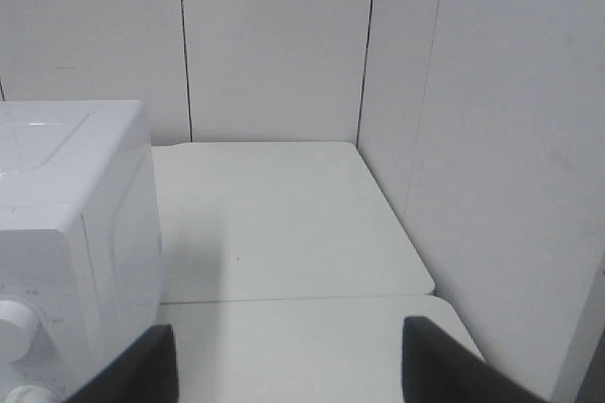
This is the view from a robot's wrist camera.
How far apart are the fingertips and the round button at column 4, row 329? 26.0 cm
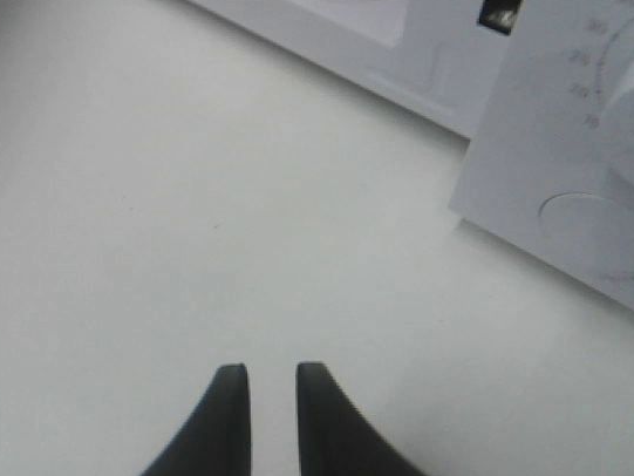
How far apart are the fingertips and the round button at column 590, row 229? 12.4 cm
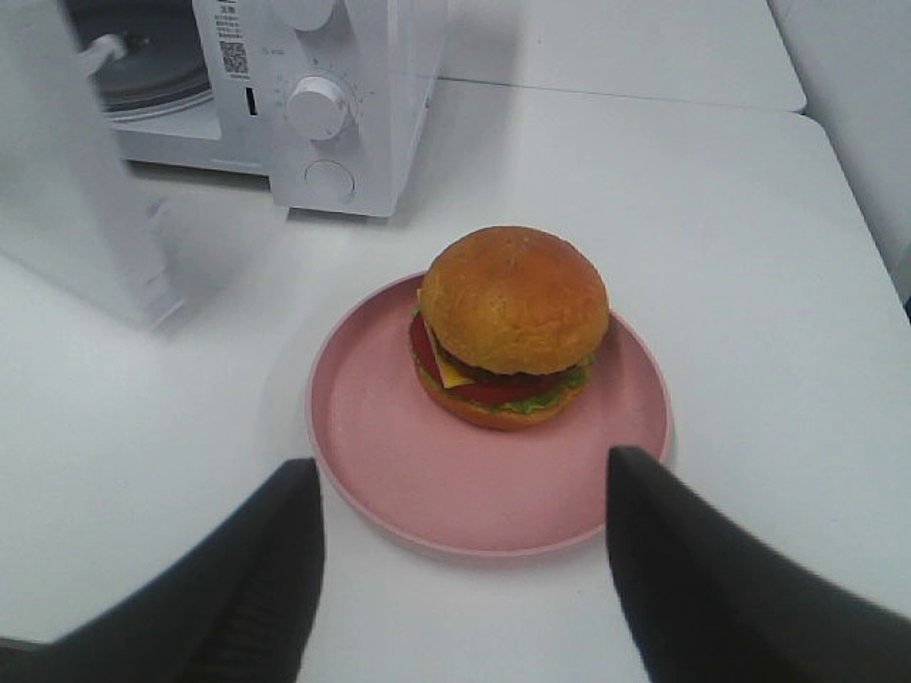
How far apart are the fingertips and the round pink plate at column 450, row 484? 28.2 cm
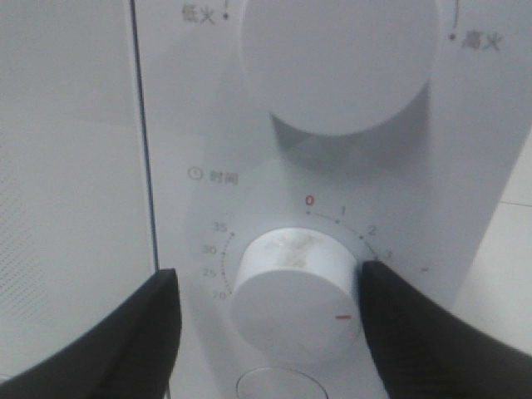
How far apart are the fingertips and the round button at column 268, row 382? 5.8 cm
